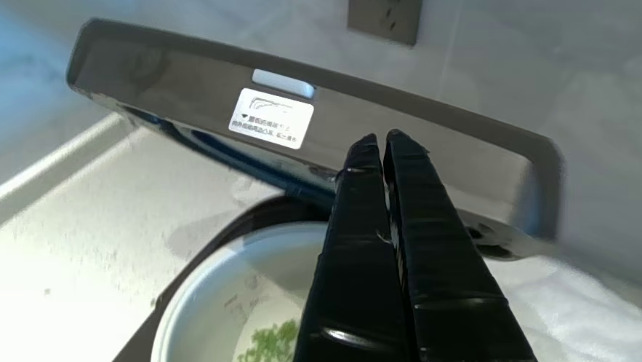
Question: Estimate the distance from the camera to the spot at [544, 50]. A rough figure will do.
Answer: Looks like 470 millimeters.

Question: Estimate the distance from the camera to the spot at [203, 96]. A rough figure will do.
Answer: Looks like 223 millimeters.

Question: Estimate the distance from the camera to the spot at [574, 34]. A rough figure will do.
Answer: Looks like 445 millimeters.

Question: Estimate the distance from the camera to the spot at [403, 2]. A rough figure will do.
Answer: Looks like 519 millimeters.

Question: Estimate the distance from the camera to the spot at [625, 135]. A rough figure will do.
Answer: Looks like 476 millimeters.

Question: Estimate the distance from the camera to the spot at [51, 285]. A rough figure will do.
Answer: Looks like 603 millimeters.

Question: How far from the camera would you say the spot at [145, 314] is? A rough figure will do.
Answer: That's 577 millimeters.

